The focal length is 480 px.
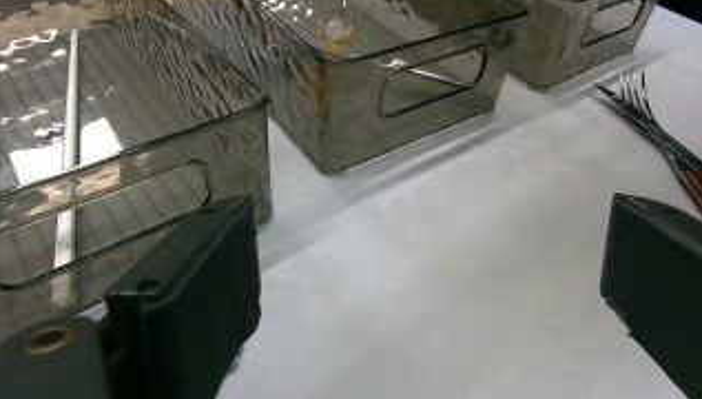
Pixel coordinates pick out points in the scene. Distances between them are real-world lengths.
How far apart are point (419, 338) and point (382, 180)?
10.4 cm

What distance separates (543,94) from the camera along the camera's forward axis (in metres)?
0.368

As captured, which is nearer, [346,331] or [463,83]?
[346,331]

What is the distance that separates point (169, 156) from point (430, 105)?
0.166m

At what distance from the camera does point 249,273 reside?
0.094 m

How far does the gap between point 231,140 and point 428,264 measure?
0.115 m

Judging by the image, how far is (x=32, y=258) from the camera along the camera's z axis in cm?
23.3

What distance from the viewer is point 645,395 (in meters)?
0.202

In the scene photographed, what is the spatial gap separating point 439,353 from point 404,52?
0.498 feet

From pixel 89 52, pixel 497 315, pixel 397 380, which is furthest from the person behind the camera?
pixel 89 52

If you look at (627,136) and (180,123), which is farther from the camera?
(627,136)

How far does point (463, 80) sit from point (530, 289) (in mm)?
165

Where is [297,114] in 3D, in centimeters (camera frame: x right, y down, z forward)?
(-3.1, -5.0, 28.7)

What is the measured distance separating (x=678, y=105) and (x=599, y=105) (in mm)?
75

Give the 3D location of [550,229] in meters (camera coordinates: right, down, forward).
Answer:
(0.115, 0.017, 0.269)

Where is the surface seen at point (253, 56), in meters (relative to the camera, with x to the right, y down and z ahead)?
(-0.061, -0.091, 0.311)

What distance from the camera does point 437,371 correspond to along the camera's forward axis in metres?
0.208

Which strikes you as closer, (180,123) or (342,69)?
(342,69)

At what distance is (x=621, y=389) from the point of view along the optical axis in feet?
0.667

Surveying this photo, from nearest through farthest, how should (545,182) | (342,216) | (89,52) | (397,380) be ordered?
(397,380)
(342,216)
(545,182)
(89,52)

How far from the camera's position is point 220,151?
0.210 m

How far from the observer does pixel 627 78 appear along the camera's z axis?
393 mm

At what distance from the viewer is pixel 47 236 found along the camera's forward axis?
24.2cm
